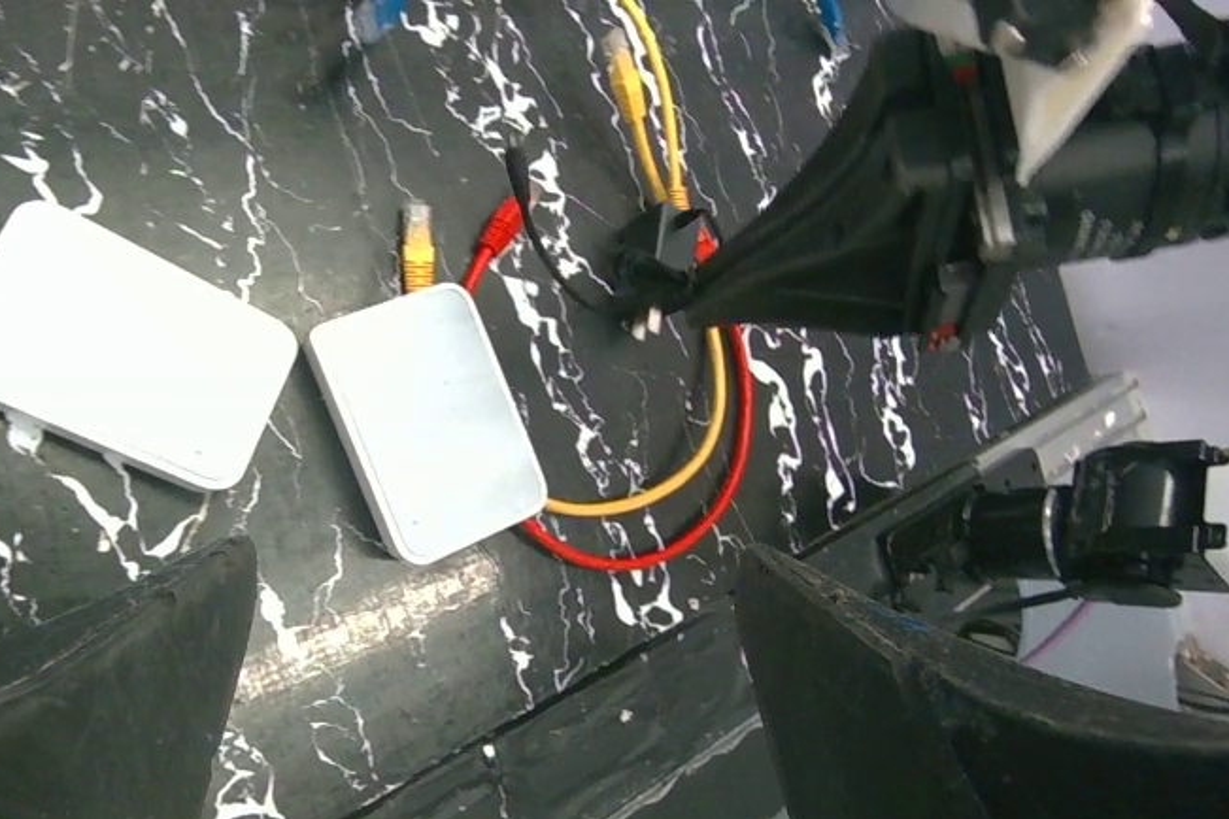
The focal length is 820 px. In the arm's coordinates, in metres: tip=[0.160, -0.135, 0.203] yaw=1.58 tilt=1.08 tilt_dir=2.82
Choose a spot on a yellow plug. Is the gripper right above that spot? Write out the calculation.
Yellow plug: at (416, 212)
Where the gripper would land: (234, 553)
Error right in the image ≈ 0.071 m
Error up in the image ≈ 0.150 m
Image right, in the arm's axes = (cos(yaw), sin(yaw)) = (cos(1.58), sin(1.58)) = (-0.009, 1.000)
Image up, in the arm's axes = (-sin(yaw), cos(yaw)) = (-1.000, -0.009)
Move = error right × image right + error up × image up = 0.071 × (-0.009, 1.000) + 0.150 × (-1.000, -0.009) = (-0.151, 0.070) m
New position = tip + move = (0.160, -0.135) + (-0.151, 0.070) = (0.009, -0.065) m
Length of the move = √((-0.151)² + 0.070²) = 0.166 m
Lined up (within 0.02 m)? 0.166 ≥ 0.02, so no
